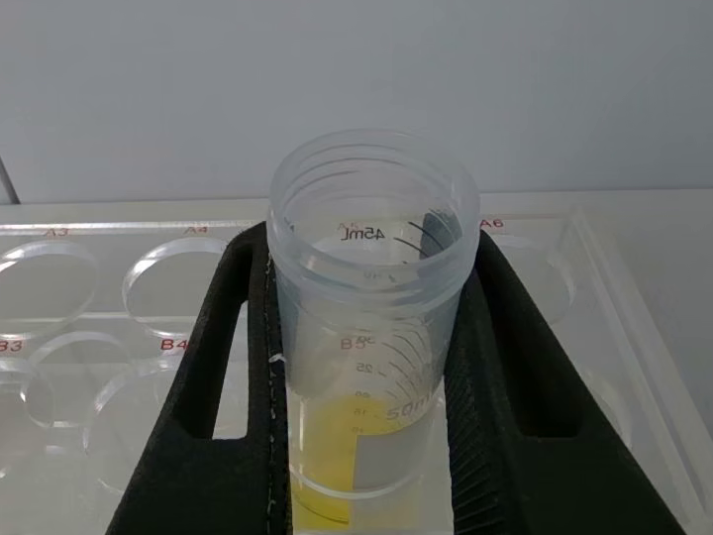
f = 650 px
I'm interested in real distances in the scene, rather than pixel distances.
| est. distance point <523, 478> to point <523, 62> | 0.191 metres. |
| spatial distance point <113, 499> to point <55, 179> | 0.153 metres. |
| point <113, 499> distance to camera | 0.172 metres. |
